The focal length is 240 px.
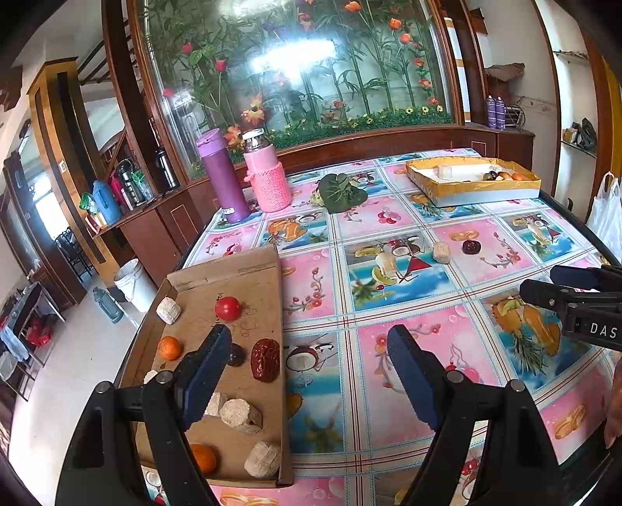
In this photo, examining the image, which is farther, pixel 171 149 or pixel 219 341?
pixel 171 149

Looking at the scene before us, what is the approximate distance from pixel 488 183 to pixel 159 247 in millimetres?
1766

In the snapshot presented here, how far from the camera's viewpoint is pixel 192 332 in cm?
28.8

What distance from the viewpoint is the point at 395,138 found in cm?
118.7

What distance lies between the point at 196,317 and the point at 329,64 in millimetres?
1433

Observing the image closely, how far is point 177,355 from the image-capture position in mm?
250

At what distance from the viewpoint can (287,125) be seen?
1.257 m

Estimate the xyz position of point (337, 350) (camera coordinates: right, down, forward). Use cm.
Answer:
(2.7, 8.9, 22.8)

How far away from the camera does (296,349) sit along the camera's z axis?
0.241 meters

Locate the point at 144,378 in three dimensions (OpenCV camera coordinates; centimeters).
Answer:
(-21.6, 15.1, 22.9)

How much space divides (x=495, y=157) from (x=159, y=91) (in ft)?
7.117

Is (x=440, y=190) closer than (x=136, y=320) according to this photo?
Yes

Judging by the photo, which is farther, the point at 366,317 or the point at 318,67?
the point at 318,67

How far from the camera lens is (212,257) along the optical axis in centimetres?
44.8

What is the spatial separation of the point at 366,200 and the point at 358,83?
1.124 meters

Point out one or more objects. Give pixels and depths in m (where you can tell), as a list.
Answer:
- white bag (607, 210)
- red tomato (228, 308): 0.278 m
- brown cardboard tray (269, 296): 0.313 m
- pink bottle (265, 174): 0.478 m
- dark red date (265, 359): 0.210 m
- purple flask (222, 176): 0.487 m

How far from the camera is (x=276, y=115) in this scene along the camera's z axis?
121.2cm

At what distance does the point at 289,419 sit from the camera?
180 mm
